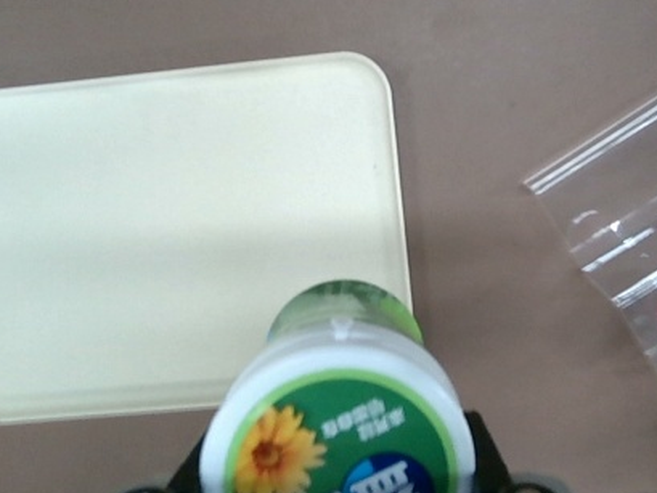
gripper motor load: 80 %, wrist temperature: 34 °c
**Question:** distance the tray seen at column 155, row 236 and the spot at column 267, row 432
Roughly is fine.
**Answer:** 40 centimeters

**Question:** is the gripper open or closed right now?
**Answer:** closed around a container

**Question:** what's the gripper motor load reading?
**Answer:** 80 %

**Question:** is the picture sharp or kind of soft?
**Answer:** a bit soft and grainy

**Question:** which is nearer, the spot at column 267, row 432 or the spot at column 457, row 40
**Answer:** The spot at column 267, row 432

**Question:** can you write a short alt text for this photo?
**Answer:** a gripper's view of a container with a flower on its green label, near a pale tray and a clear plastic bag.

